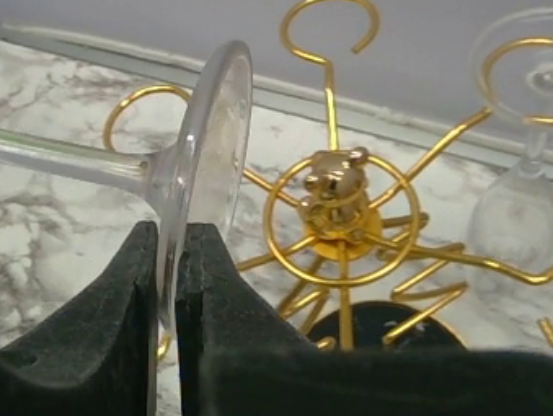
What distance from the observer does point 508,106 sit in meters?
0.287

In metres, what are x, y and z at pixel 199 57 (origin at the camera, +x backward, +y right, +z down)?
(-0.764, -0.093, -0.182)

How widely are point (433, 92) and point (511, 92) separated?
0.347m

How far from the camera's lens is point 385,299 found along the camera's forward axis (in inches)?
22.50

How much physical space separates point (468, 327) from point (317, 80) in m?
0.299

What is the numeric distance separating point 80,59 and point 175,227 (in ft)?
2.433

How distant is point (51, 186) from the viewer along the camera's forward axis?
0.711 metres

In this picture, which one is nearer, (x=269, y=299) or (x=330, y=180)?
(x=330, y=180)

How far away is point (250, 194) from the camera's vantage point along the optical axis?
652 mm

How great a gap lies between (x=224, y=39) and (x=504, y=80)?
0.463 metres

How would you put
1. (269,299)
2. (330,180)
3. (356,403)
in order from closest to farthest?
1. (356,403)
2. (330,180)
3. (269,299)

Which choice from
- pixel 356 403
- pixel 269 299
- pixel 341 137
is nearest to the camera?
pixel 356 403

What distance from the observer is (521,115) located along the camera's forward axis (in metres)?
0.283

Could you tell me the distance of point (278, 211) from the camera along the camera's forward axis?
63.8cm

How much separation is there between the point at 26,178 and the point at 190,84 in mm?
222

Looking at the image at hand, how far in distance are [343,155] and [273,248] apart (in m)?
0.055

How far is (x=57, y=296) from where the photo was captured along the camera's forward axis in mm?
635

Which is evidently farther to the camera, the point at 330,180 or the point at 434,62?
the point at 434,62

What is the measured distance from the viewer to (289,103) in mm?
704

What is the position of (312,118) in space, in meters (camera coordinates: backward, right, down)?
(-0.688, 0.037, -0.096)

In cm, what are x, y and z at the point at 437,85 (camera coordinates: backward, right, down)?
(-62.0, 15.1, -11.7)

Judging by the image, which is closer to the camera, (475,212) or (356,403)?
(356,403)

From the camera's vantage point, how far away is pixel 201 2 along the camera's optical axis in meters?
0.668
